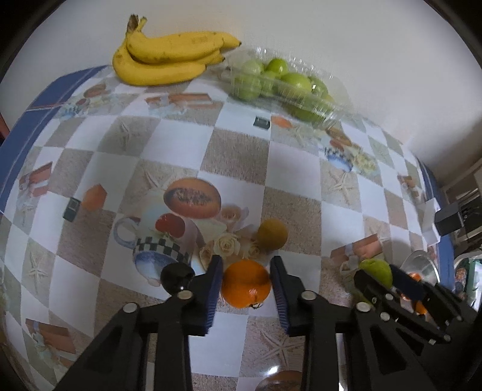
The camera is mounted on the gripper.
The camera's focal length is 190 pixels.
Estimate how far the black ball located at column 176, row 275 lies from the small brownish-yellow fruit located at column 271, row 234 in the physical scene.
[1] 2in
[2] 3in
2
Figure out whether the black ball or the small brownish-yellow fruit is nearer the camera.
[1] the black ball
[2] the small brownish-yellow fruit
1
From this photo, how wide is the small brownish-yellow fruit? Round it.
1in
